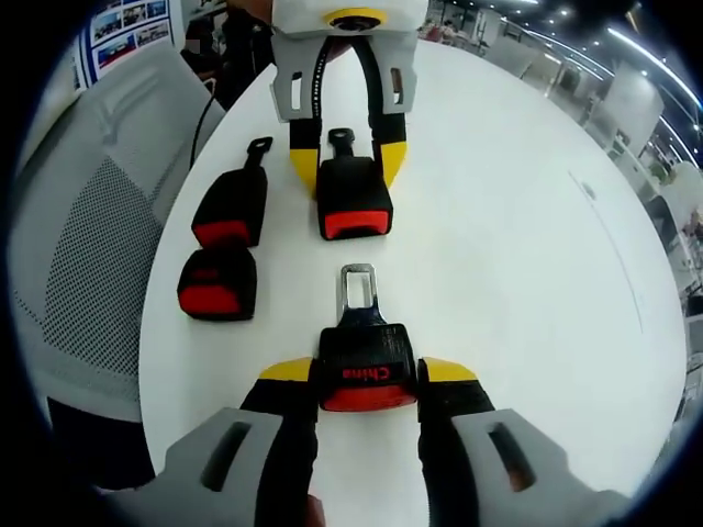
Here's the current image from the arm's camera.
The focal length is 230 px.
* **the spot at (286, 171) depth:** 8.2 in
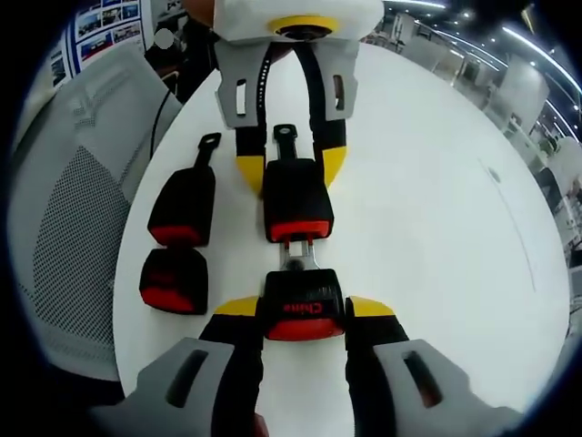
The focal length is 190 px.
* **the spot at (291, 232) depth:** 5.4 in
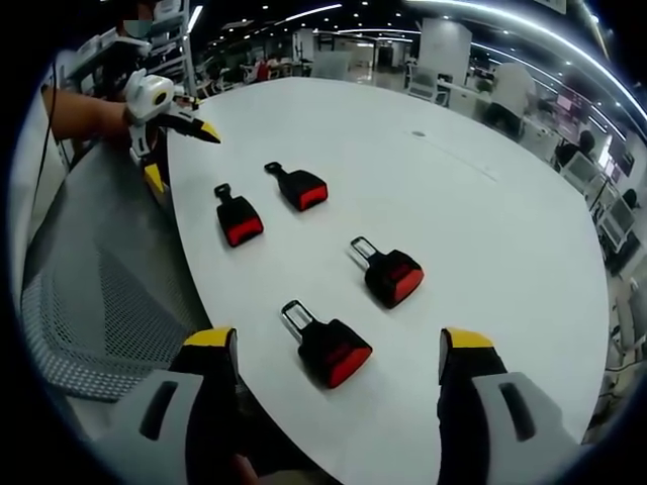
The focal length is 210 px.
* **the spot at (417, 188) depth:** 14.4 in
